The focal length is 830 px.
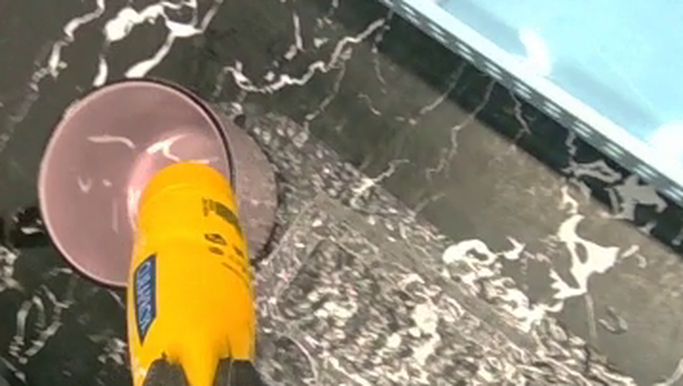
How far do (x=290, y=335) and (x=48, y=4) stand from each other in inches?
8.90

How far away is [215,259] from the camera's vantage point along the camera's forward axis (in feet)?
0.596

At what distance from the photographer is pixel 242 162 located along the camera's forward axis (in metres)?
0.345

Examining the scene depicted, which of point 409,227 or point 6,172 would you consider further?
point 6,172

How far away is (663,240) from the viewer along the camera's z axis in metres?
0.384

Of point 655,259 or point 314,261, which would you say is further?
point 314,261

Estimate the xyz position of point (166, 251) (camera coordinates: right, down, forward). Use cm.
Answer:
(-4.0, 1.3, 18.3)

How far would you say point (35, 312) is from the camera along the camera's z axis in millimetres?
433

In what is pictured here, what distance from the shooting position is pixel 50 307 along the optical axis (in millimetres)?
431

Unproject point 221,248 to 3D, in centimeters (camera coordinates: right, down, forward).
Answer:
(-2.8, 1.3, 18.9)

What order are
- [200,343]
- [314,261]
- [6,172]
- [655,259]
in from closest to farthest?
[200,343]
[655,259]
[314,261]
[6,172]

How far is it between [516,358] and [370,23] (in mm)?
173

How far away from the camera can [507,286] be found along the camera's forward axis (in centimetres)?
39.2

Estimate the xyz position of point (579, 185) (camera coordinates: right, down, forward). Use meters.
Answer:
(0.105, -0.002, 0.392)

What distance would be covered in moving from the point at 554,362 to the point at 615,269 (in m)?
0.049

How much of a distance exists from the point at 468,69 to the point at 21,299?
10.36 inches

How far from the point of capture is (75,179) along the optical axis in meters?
0.351

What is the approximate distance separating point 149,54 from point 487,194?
0.188 metres

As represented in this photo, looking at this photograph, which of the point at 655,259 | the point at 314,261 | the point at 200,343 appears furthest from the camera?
the point at 314,261

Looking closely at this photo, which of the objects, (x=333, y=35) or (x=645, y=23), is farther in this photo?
(x=333, y=35)

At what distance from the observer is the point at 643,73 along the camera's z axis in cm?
39.0

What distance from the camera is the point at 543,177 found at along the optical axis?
395 millimetres

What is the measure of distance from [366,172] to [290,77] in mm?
62
